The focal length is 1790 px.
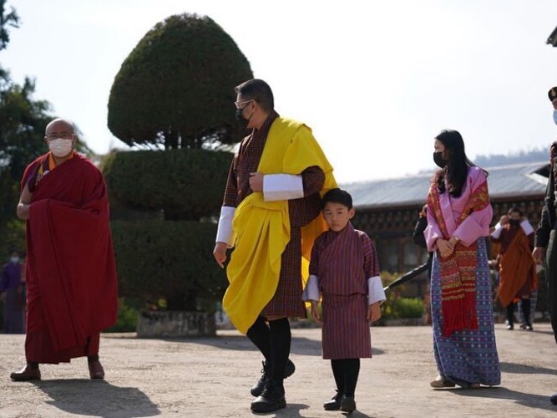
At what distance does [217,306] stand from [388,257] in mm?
7765

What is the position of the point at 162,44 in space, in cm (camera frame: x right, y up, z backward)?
(-167, 236, -2570)

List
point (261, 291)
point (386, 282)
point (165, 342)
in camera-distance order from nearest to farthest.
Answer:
point (261, 291) → point (165, 342) → point (386, 282)

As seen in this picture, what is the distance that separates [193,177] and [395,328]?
5.30 m

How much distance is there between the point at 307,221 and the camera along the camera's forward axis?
34.7 ft

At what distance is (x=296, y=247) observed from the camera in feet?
34.2

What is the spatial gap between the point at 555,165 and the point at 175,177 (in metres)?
14.4

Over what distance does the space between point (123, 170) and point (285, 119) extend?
15.0 m

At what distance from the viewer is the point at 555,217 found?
11123 mm

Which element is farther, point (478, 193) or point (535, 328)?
point (535, 328)

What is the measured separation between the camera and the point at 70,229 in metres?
13.0

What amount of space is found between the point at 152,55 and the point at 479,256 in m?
13.8

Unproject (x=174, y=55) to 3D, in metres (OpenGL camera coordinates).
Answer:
(-1.48, 2.18, -25.47)

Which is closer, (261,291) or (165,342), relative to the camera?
(261,291)

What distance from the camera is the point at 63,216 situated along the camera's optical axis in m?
13.0

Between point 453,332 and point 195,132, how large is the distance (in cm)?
1418

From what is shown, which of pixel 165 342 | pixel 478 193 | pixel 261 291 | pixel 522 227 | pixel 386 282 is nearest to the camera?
pixel 261 291

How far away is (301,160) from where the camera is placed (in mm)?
10294

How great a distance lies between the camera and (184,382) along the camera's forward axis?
12.9m

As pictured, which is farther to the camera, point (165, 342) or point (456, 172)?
point (165, 342)

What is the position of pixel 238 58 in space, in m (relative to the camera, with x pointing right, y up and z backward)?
(-0.58, 2.17, -25.96)

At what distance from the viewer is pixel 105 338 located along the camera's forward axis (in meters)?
25.1

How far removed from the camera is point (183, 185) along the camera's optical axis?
2521 centimetres
